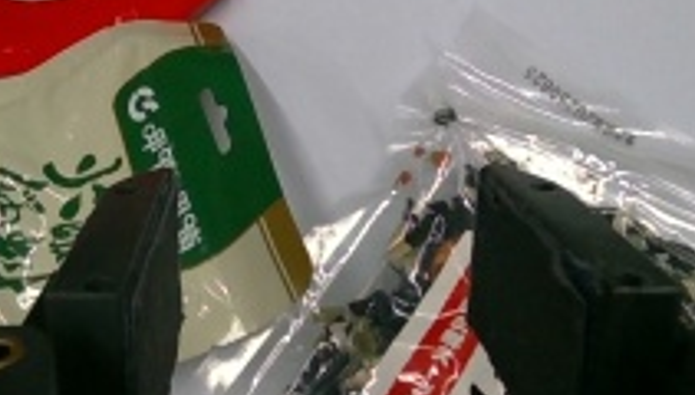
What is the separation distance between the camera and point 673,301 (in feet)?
0.238

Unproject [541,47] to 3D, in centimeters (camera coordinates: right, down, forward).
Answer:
(7.0, -5.5, 27.0)

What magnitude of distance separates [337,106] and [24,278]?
0.120 m

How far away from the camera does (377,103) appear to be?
25.7cm

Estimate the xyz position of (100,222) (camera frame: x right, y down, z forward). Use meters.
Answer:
(-0.030, 0.003, 0.084)

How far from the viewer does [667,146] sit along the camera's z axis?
249mm

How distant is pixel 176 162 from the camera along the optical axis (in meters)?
0.221

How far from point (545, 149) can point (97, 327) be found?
0.191 meters

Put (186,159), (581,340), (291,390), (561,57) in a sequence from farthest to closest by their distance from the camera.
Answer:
(561,57), (186,159), (291,390), (581,340)

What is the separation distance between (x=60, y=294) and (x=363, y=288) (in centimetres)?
14.6

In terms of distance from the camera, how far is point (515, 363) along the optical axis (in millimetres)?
91

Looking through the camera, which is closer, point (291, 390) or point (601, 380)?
point (601, 380)

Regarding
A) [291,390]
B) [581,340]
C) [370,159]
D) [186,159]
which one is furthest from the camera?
[370,159]

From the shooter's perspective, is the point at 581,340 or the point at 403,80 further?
the point at 403,80

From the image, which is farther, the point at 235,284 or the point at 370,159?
the point at 370,159

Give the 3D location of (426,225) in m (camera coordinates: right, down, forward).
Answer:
(0.023, 0.008, 0.221)

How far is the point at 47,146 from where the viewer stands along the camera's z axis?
0.240 metres

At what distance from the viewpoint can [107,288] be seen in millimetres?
70

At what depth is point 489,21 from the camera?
0.275m

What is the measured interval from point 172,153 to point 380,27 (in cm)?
9.8

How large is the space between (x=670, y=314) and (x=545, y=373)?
1.6 centimetres

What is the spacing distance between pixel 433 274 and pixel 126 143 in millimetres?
108

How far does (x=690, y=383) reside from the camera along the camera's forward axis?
0.070 metres
